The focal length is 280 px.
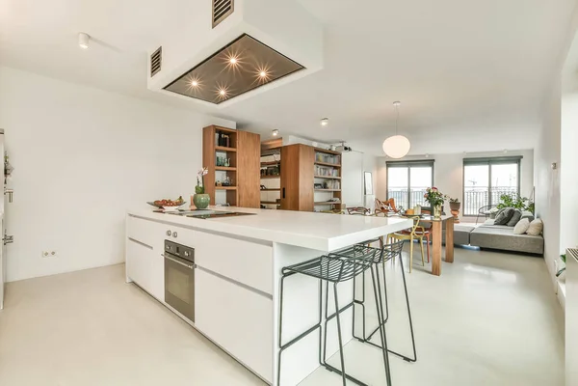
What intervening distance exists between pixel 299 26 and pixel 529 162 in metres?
10.2

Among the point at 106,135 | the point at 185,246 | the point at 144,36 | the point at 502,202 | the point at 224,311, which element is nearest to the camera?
the point at 224,311

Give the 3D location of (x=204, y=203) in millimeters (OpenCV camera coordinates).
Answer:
(-901, 108, 2955)

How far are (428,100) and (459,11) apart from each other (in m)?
2.22

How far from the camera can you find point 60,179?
142 inches

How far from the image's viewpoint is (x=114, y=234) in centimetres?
405

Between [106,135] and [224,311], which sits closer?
[224,311]

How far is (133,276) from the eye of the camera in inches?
122

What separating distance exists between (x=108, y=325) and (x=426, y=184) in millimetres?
10704

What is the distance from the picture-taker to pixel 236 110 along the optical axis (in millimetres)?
4805

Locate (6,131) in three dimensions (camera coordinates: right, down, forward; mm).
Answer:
(-3315, -717, 3240)

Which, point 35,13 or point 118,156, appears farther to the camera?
point 118,156

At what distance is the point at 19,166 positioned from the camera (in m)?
3.33

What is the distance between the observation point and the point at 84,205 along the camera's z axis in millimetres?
3797

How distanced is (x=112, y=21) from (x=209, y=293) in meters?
2.40

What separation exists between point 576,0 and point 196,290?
350 cm

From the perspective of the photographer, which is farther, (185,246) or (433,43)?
(433,43)

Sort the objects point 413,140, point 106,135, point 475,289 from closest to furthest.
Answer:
point 475,289
point 106,135
point 413,140

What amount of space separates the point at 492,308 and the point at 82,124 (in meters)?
5.32

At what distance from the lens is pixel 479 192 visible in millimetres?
9680

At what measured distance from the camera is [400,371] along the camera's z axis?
1721 millimetres

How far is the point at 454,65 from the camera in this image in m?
3.04

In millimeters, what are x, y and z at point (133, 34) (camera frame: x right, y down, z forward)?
(-1425, -1451, 2531)
